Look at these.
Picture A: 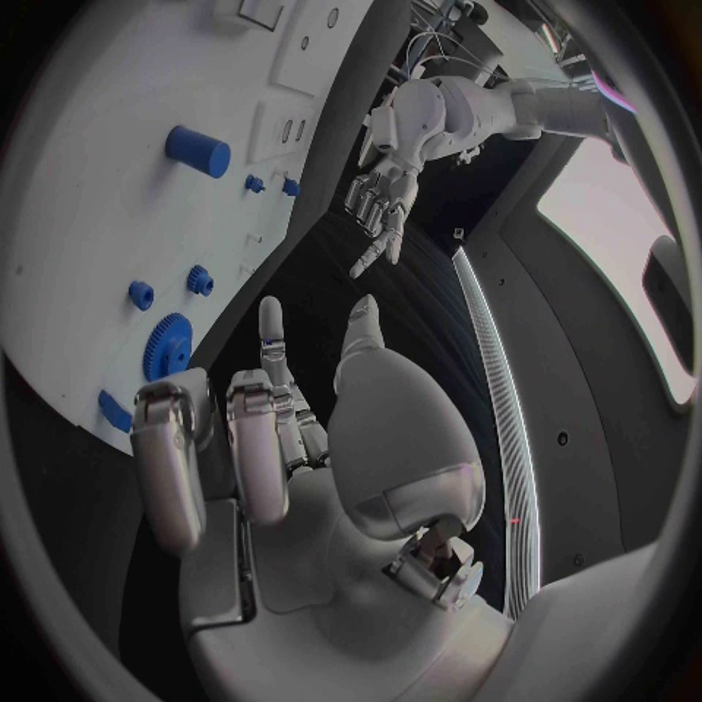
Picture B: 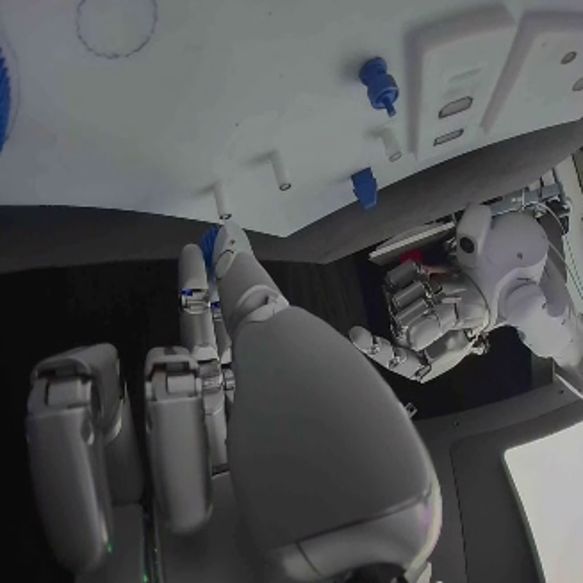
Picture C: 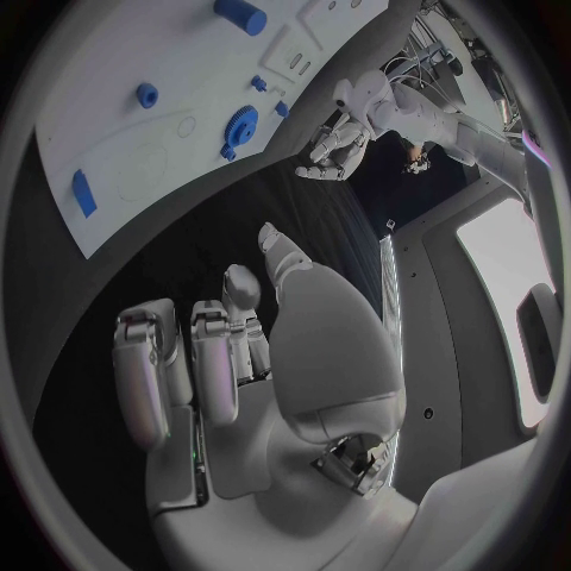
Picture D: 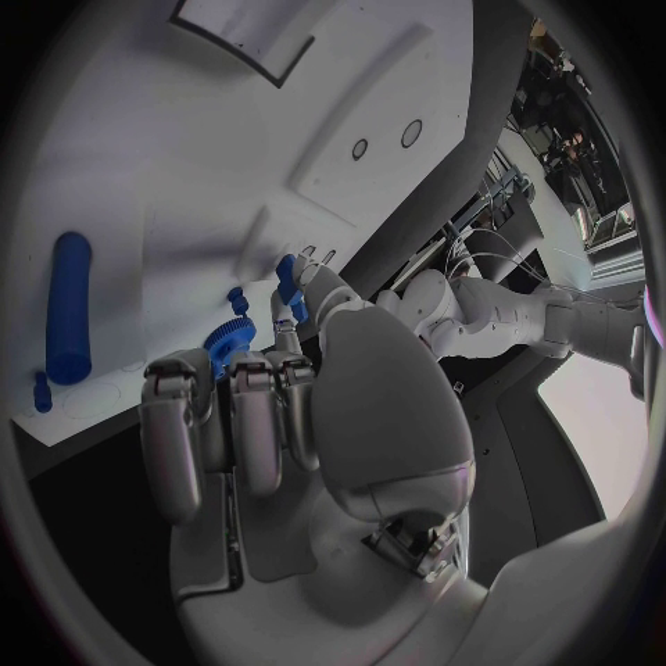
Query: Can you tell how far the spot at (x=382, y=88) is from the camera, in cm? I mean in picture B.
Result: 9.1 centimeters
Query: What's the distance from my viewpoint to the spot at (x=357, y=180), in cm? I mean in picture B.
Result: 20.3 centimeters
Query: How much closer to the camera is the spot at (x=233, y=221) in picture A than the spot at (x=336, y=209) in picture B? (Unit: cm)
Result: 11.6 centimeters
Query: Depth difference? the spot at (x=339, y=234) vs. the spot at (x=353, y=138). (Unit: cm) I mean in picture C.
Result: 106.3 centimeters
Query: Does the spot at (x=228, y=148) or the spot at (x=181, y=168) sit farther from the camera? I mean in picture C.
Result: The spot at (x=228, y=148)
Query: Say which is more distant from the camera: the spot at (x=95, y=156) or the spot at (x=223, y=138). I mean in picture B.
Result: The spot at (x=223, y=138)
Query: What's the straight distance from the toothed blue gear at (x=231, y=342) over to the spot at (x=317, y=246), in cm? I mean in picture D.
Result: 11.5 centimeters
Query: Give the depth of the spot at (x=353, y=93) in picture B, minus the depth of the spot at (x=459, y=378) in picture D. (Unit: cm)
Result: -263.3 centimeters
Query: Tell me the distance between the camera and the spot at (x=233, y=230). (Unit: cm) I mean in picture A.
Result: 18.1 centimeters
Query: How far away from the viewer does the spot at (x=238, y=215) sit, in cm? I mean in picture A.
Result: 17.8 centimeters
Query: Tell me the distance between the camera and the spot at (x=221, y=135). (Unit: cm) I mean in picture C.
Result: 19.4 centimeters
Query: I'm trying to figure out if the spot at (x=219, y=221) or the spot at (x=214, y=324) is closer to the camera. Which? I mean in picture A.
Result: The spot at (x=219, y=221)
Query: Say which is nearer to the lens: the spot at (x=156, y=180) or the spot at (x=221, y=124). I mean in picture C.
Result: The spot at (x=156, y=180)
